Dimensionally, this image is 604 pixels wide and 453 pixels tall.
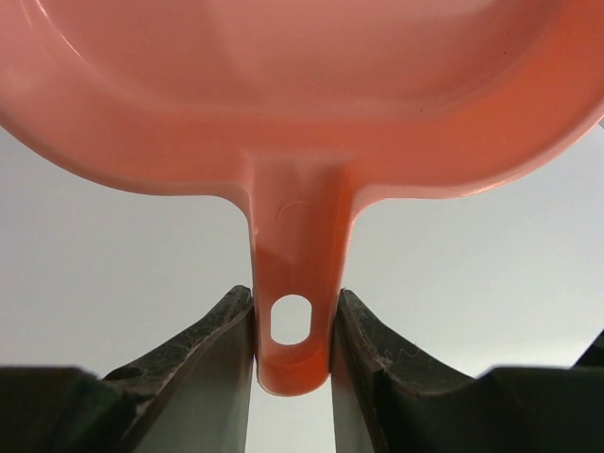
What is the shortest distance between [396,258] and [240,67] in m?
0.314

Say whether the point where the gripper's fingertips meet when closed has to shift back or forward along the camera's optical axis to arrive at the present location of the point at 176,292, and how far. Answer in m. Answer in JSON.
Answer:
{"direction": "forward", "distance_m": 0.205}

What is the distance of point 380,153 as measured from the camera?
0.327ft

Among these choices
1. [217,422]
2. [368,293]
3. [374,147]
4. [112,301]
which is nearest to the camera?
[217,422]

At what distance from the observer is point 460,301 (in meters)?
0.422

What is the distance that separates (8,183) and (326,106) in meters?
0.303

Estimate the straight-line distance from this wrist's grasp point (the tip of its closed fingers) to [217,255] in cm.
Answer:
22.1

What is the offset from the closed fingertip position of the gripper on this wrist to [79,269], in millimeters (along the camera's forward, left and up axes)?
(182, 177, -17)

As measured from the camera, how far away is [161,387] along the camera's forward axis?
1.81 inches

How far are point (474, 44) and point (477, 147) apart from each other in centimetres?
2.9

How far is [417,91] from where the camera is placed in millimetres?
110

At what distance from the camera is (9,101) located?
80 mm

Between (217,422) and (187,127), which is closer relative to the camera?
(217,422)

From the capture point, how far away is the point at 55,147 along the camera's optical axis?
3.29 inches

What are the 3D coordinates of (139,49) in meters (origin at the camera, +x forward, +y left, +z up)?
(0.101, 0.041, 0.044)

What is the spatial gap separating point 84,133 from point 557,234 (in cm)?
48.0

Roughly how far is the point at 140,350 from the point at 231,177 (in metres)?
0.042

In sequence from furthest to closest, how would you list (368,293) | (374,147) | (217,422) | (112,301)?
(368,293) → (112,301) → (374,147) → (217,422)

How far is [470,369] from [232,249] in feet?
1.103

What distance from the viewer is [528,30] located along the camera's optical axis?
0.102m

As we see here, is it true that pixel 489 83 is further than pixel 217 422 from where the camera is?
Yes

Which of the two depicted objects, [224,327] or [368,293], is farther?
[368,293]

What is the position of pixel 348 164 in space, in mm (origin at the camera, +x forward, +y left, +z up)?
(97, -11, 15)

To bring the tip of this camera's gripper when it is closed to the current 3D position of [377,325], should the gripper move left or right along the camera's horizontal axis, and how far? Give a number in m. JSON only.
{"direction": "right", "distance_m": 0.021}

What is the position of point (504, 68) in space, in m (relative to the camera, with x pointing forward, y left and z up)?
(0.103, -0.051, 0.040)

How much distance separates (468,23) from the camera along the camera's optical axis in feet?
0.341

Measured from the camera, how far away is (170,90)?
4.16 inches
